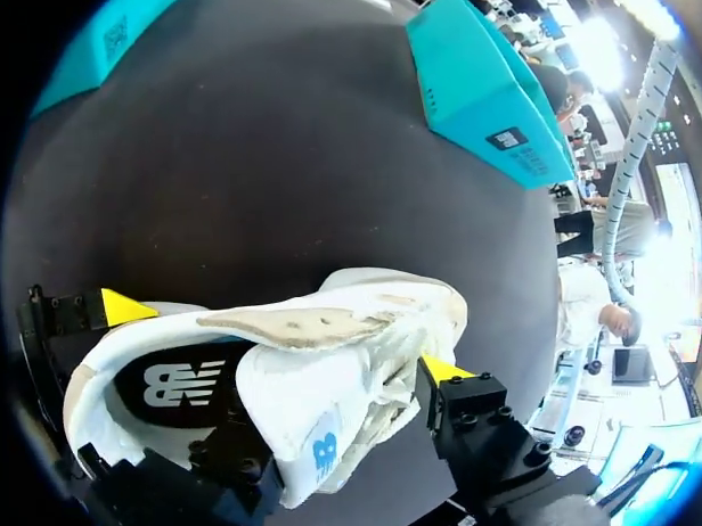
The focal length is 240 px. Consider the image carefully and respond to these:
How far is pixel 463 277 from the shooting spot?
283 mm

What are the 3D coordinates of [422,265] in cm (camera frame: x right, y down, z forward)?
(7.5, 0.3, 24.7)

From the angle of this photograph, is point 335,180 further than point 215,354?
Yes

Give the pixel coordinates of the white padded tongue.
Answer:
[323, 427]

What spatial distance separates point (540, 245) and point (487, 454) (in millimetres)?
626

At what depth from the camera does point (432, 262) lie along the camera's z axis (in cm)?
25.5

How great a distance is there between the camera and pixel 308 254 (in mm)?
188

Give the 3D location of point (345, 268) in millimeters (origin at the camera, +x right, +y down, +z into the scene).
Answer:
(-4, 4, 203)

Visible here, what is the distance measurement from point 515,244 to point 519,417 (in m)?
0.444

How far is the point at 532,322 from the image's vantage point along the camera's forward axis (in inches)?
16.48

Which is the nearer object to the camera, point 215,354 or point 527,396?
point 215,354

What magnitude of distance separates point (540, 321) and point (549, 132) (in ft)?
1.498

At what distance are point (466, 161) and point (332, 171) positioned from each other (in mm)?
232

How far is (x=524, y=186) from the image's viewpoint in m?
0.420

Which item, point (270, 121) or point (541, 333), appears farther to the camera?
point (541, 333)

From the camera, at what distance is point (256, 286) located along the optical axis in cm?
16.7

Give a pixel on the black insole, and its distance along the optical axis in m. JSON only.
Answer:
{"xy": [179, 380], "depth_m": 0.099}

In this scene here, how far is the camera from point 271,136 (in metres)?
0.176

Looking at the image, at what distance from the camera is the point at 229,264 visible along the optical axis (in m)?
0.158
